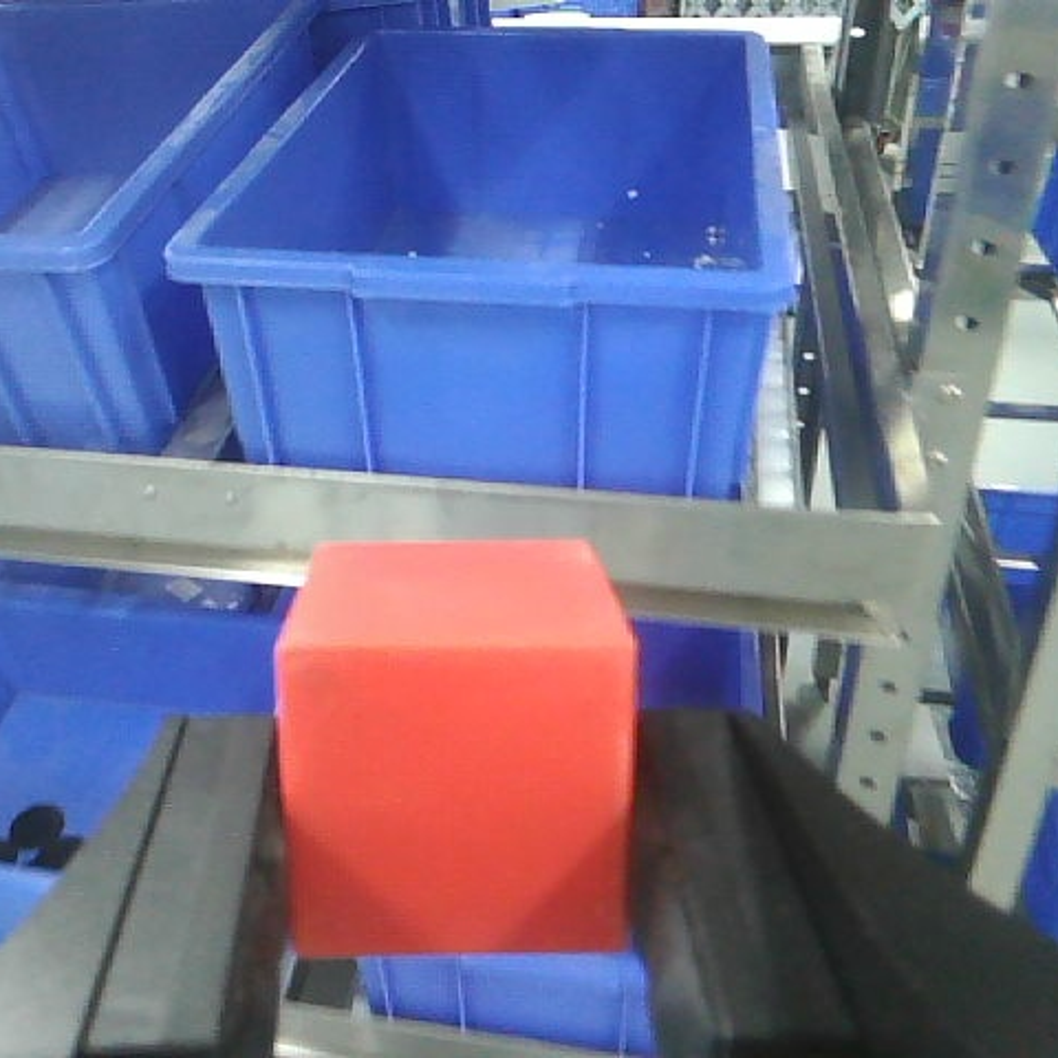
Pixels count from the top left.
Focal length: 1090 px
- the red block physical width (centimetres): 3.4
- the red block camera depth (centimetres): 9.8
- the empty top bin–the red block distance (centimetres): 56.6
